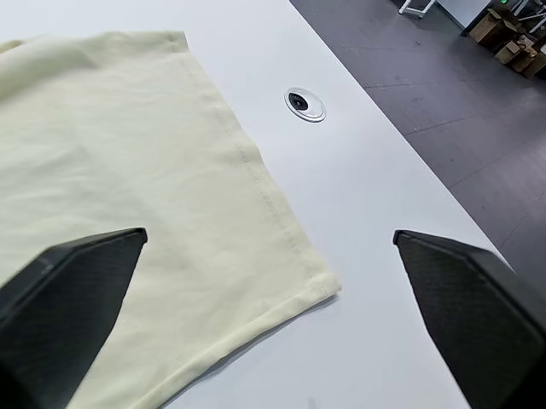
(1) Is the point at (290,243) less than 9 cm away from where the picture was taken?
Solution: No.
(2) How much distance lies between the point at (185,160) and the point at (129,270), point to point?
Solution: 14.8 cm.
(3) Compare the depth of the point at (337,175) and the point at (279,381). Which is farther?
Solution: The point at (337,175).
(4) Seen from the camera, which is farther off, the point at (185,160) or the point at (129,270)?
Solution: The point at (185,160).
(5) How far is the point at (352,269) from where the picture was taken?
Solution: 23.0 cm.
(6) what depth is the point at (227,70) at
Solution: 29.8 cm.
